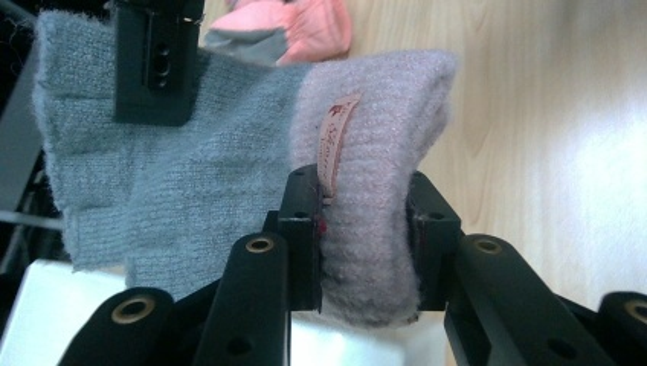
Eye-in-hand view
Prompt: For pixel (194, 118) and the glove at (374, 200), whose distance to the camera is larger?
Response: pixel (194, 118)

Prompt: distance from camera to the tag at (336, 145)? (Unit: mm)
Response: 95 millimeters

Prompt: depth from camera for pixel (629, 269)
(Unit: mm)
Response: 217 millimeters

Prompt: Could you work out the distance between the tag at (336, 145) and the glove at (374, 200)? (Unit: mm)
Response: 21 millimeters

